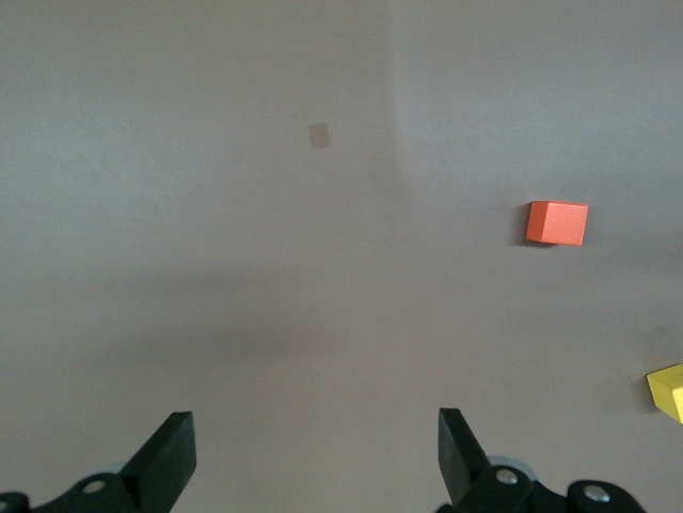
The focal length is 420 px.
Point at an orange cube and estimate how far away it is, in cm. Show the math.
Location: (556, 221)
Endpoints: (554, 242), (559, 201)
Apparent span = sqrt((559 - 554)**2 + (242 - 201)**2) = 41 px
Real span ~ 4.9 cm
Depth = focal length * real span / apparent span = 420 * 4.9 / 41 = 50.2 cm
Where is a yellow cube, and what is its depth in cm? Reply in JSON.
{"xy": [665, 382], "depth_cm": 52.6}
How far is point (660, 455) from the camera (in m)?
0.568
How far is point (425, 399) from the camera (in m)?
0.566
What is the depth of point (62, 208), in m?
0.543
